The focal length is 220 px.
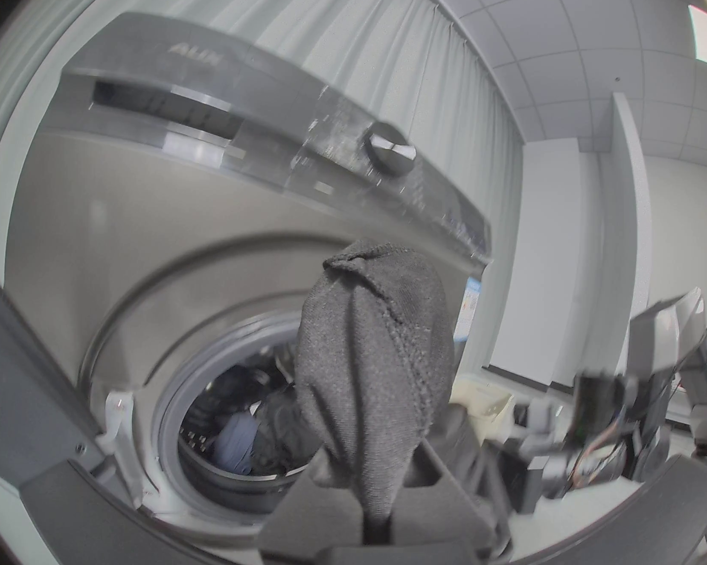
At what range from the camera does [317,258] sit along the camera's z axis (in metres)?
0.193

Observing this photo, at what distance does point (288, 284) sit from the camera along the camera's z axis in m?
0.184

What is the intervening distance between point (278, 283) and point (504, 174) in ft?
8.012

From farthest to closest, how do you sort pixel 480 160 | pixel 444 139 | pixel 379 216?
pixel 480 160
pixel 444 139
pixel 379 216

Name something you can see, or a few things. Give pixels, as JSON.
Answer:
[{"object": "garment", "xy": [373, 361]}]

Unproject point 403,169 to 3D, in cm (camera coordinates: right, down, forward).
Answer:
(4.8, -11.0, 19.8)

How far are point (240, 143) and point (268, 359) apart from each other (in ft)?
1.424

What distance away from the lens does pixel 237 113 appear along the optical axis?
119 mm

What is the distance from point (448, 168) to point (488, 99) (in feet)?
4.135

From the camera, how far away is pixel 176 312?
135mm

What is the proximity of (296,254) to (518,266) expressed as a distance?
2668 mm

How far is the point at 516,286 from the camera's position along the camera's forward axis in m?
2.058

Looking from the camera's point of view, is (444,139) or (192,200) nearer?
(192,200)

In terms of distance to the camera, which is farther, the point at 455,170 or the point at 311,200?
the point at 455,170

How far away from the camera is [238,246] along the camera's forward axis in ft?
0.497

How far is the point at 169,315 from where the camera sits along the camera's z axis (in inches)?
5.23

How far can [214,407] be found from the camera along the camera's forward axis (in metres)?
0.422

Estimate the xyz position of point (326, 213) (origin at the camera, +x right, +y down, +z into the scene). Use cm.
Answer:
(-2.3, -5.7, 17.9)
